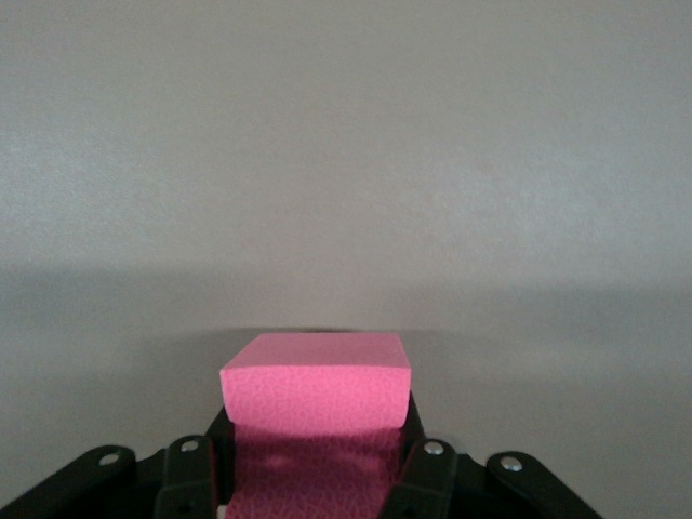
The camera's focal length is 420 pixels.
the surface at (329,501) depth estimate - 0.124 m
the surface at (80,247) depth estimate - 0.212 m
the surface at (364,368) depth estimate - 0.125 m
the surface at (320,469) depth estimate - 0.124 m
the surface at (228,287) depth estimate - 0.218 m
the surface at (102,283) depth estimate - 0.214 m
